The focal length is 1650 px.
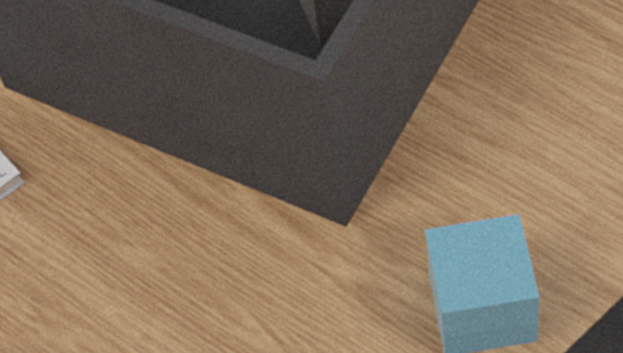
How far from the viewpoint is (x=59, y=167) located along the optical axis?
2.713 ft

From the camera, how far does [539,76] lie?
828 millimetres

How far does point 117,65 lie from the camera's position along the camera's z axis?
0.773 metres

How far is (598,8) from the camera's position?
0.847 metres

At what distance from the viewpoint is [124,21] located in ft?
2.411

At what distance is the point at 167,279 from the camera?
0.786 metres

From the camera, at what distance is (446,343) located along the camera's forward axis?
0.739 meters

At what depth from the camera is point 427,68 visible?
819 millimetres

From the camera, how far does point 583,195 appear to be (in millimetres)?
789

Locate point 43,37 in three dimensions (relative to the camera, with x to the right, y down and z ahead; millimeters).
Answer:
(-128, -66, 788)

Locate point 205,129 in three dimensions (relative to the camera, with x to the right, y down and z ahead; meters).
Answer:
(-0.050, -0.022, 0.782)

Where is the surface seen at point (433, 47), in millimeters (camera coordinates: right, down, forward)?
(60, -64, 814)
